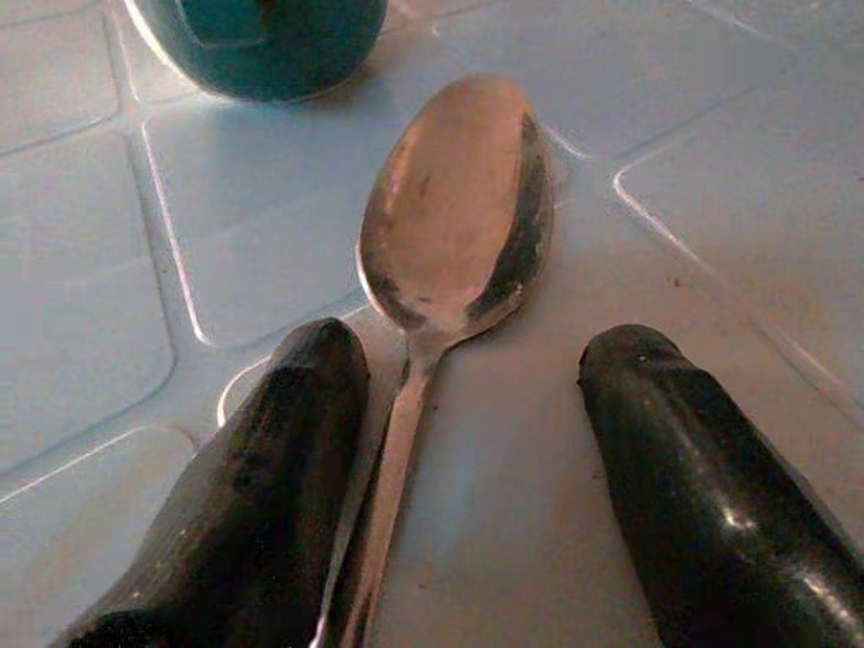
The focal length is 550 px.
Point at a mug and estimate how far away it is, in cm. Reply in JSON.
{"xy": [259, 50], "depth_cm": 13.5}
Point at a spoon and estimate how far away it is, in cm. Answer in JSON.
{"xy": [456, 222], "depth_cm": 12.3}
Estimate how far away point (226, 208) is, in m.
0.13
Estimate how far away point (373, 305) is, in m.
0.11
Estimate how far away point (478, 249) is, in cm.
11.9
